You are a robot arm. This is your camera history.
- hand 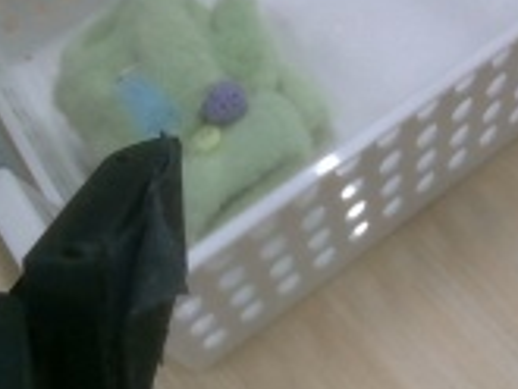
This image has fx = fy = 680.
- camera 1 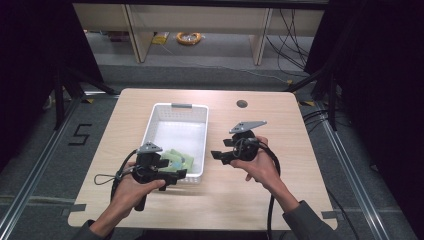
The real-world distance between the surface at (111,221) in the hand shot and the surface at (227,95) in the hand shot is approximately 179 mm.
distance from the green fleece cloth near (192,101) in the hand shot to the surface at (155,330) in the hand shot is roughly 171 mm
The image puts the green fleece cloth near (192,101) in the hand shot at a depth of 247 mm.
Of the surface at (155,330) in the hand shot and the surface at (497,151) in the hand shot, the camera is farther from the surface at (497,151) in the hand shot.
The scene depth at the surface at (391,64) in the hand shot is 293 mm.
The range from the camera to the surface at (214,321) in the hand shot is 215 mm.
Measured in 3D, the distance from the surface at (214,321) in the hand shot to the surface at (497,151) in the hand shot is 126 mm.
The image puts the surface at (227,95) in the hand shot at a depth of 249 mm.
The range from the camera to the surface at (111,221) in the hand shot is 74 mm.
